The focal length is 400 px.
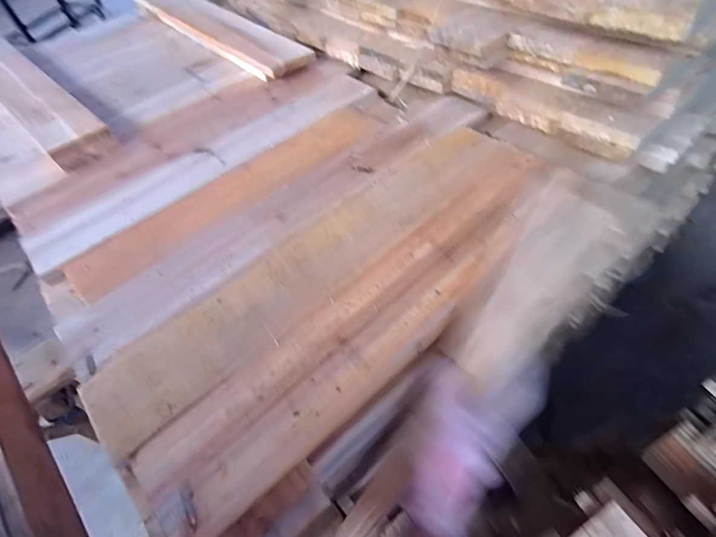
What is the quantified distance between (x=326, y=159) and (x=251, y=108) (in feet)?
0.612

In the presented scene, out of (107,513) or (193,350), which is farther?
(107,513)

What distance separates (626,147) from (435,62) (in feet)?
0.905

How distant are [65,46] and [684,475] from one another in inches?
48.04

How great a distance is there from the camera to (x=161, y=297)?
15.23 inches

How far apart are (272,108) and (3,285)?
1728 millimetres

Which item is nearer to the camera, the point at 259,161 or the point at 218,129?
the point at 259,161

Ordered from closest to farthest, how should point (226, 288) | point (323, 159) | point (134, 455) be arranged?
1. point (134, 455)
2. point (226, 288)
3. point (323, 159)

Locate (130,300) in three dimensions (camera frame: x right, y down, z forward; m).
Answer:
(-0.219, 0.031, 0.386)

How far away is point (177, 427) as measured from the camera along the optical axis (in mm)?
304

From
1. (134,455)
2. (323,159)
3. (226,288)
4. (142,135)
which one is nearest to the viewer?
(134,455)

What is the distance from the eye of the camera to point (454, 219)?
0.412 metres

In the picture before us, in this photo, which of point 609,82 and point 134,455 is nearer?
point 134,455

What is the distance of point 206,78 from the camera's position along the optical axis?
68.1 centimetres

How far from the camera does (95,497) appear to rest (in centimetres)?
122.0

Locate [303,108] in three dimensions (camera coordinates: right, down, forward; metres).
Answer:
(-0.079, -0.233, 0.584)

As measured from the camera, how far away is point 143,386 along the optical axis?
1.078 ft

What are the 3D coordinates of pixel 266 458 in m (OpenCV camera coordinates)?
(-0.065, 0.135, 0.284)

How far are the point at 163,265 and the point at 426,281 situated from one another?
0.864 ft

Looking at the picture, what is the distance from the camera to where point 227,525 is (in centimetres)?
27.9

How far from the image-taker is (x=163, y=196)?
488mm

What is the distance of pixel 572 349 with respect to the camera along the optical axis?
1336mm

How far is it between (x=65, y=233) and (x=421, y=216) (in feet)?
1.318
